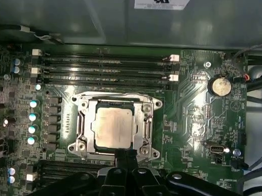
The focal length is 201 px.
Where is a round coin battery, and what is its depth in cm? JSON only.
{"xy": [220, 85], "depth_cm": 21.2}
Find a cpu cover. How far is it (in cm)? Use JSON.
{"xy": [146, 122], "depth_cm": 21.6}
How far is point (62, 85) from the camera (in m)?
0.228
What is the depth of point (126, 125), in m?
0.214
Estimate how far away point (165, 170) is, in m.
0.217
